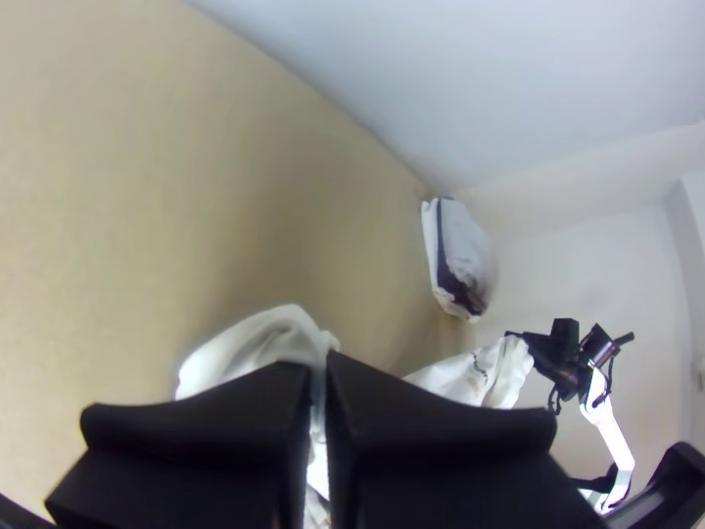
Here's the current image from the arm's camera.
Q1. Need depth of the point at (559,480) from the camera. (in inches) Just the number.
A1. 1.5

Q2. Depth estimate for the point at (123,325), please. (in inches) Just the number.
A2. 6.5

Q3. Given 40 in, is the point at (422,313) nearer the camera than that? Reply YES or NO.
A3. YES.

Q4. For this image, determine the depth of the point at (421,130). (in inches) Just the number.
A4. 33.6

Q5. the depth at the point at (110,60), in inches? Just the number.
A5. 6.9

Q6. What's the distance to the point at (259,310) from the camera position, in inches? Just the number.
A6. 10.4

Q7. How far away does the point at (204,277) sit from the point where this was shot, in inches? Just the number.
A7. 8.9

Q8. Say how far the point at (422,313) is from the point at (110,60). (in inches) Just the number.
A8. 21.7

